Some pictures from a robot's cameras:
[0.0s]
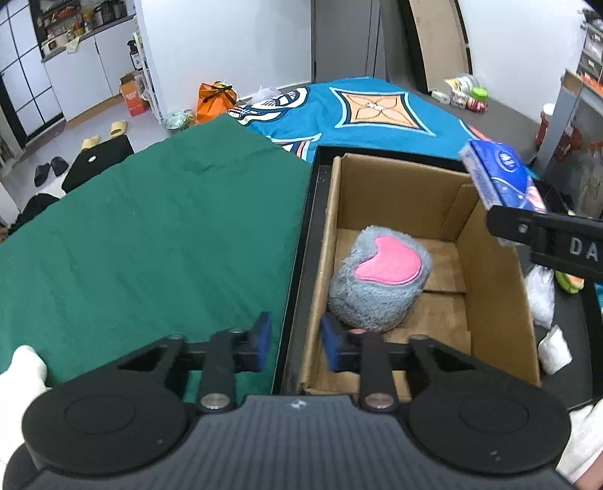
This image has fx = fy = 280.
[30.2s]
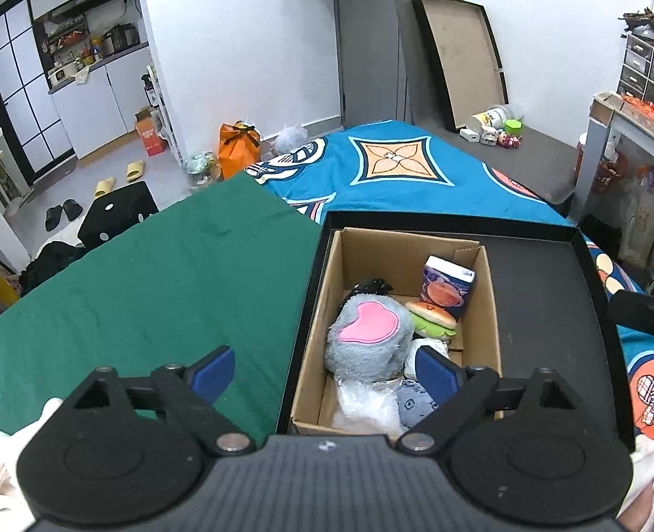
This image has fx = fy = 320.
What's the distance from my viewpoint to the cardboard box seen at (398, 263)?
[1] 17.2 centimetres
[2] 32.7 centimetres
[2]
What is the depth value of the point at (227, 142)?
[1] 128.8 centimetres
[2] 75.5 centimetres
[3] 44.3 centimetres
[1]
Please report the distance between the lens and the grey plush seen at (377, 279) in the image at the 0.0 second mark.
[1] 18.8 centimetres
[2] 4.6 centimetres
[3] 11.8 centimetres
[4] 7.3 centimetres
[1]
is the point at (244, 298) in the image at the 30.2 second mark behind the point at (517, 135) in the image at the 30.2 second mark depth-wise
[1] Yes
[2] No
[2]
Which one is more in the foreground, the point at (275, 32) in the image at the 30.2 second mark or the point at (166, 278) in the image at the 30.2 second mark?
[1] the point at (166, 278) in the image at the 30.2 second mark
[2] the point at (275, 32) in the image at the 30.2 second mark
[1]
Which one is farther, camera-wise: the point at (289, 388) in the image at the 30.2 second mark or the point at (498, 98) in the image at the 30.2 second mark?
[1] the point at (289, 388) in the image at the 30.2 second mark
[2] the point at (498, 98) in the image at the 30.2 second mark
[2]
